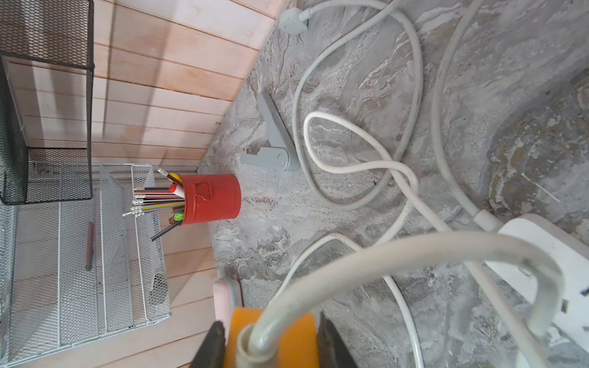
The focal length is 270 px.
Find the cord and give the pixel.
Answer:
[406,254]

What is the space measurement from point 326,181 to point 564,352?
242mm

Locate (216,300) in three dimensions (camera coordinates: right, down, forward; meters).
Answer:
(-0.168, 0.231, 0.570)

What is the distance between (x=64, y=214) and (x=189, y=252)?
11.32 inches

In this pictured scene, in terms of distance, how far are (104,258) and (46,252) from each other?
0.106m

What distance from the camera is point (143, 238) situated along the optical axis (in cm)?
57.2

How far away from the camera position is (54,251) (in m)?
0.518

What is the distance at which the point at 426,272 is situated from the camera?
268 mm

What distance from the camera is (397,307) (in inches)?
11.52

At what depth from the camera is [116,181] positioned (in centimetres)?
62.5

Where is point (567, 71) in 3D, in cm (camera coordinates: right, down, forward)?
(17.6, -6.8, 19.1)

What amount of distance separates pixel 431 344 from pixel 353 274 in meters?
0.255

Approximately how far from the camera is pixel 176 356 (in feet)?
1.984

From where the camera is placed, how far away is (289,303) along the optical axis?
0.233ft

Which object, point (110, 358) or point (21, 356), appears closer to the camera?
point (21, 356)

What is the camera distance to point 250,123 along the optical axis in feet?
1.703

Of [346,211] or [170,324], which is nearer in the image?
[346,211]

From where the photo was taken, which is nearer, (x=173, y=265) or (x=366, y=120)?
(x=366, y=120)
